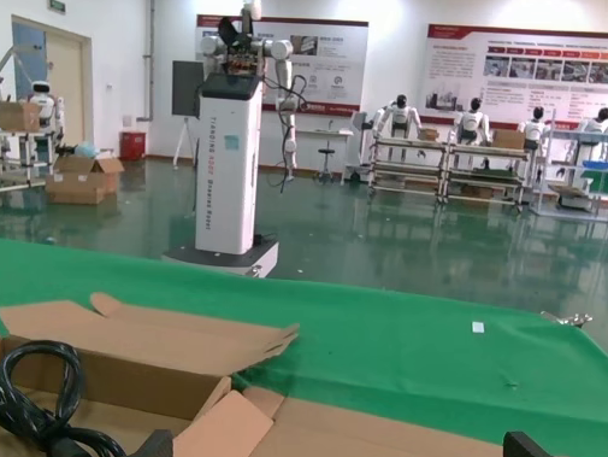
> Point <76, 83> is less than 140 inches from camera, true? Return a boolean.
False
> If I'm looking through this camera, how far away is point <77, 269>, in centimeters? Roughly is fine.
Looks like 81 centimeters.
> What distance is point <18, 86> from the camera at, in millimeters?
Point <18, 86> sits about 5322 millimeters away.
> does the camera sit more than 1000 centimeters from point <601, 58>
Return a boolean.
False
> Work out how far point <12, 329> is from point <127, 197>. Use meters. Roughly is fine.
4.91 meters or so.
